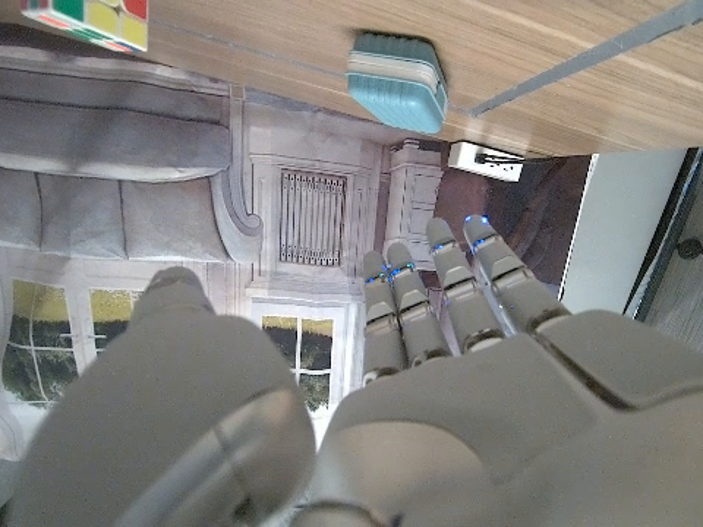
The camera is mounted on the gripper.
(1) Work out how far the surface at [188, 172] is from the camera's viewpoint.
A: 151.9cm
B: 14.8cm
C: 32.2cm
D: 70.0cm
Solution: D: 70.0cm
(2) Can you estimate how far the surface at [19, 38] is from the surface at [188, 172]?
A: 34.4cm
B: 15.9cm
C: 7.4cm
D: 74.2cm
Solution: A: 34.4cm
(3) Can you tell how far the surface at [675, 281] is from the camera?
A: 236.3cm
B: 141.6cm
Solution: B: 141.6cm
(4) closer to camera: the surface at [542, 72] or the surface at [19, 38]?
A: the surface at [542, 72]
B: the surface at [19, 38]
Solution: A: the surface at [542, 72]
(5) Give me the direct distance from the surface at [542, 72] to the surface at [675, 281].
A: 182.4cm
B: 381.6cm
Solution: A: 182.4cm
